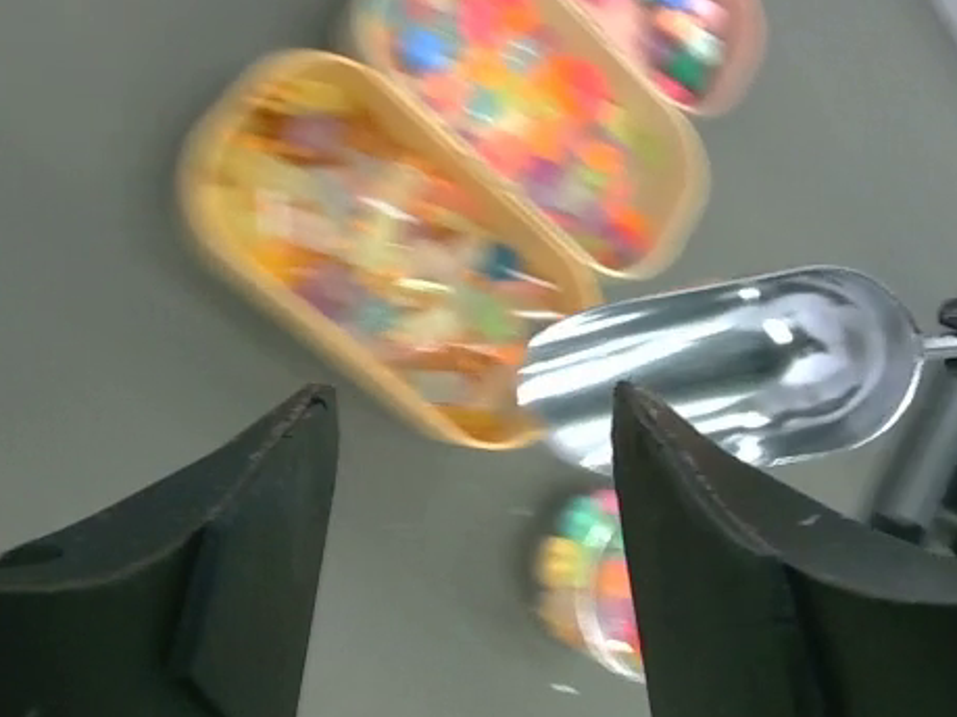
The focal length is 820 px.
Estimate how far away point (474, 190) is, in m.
0.372
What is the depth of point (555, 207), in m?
0.403
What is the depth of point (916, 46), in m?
0.593
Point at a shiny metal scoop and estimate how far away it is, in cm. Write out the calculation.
Location: (793, 365)
Edge pixels: (741, 281), (776, 463)
Span in the image = √((776 - 741)² + (463 - 281)²) = 185 px
Real span ≈ 5.5 cm
Distance = focal length · real span / span in the image = 820 · 5.5 / 185 = 24.4 cm
